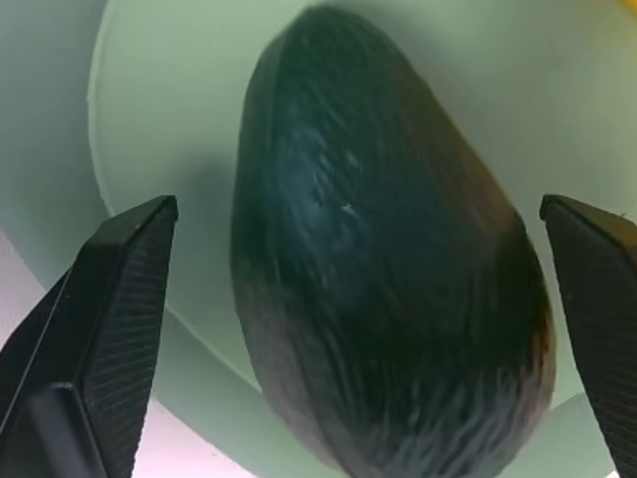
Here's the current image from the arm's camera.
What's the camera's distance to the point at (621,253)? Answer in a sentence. Along the camera's viewing axis, the point at (621,253) is 10.0 cm out.
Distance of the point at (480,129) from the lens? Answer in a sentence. Relative to the camera, the point at (480,129) sits at a depth of 15.4 cm.
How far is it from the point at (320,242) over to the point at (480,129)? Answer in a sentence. Measured point to point, the point at (320,242) and the point at (480,129) are 6.4 cm apart.
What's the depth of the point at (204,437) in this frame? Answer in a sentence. Relative to the camera, the point at (204,437) sits at a depth of 16.2 cm.
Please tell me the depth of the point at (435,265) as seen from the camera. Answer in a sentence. The distance between the lens and the point at (435,265) is 10.9 cm.
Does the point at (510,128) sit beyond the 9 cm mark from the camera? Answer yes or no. Yes
